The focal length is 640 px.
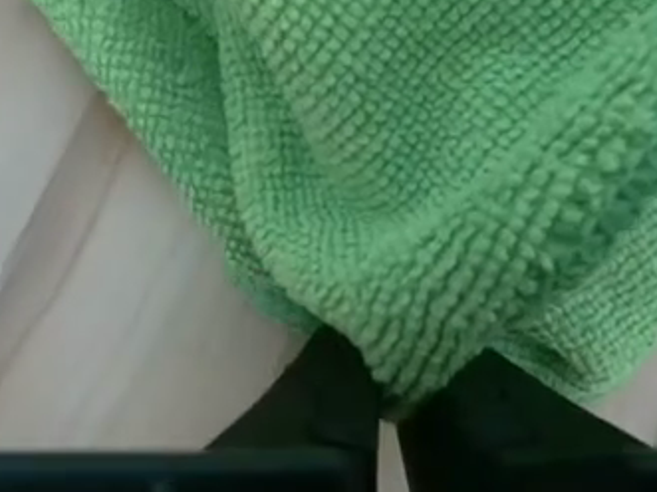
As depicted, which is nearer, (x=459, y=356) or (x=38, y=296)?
(x=459, y=356)

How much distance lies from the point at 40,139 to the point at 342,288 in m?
0.055

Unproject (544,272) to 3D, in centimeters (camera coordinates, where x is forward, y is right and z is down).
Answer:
(8.3, 2.8, 0.3)

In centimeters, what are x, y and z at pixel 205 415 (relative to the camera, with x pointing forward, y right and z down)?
(10.3, -1.9, 2.7)

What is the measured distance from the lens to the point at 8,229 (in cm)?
10.0

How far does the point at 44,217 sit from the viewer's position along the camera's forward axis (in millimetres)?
101

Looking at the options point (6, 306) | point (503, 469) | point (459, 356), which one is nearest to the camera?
point (503, 469)

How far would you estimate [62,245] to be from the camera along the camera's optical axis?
3.98 inches

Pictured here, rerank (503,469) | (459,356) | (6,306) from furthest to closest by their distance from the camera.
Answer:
1. (6,306)
2. (459,356)
3. (503,469)

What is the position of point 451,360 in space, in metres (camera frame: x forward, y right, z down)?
(0.078, 0.015, 0.014)

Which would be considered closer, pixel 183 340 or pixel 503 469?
pixel 503 469

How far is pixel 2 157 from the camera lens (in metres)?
0.101

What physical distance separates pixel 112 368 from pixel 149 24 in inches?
2.17

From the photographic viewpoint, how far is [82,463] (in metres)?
0.036

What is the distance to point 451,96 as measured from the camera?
0.096 m

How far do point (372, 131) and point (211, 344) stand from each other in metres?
0.042

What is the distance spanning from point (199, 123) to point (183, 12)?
0.064 feet

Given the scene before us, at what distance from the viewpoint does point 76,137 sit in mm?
102

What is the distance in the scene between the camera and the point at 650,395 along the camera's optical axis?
0.118 metres

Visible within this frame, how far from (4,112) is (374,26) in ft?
0.197

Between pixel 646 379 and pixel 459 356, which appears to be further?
pixel 646 379

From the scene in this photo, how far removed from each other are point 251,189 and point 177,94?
20 mm

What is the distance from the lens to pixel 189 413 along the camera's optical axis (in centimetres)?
10.2
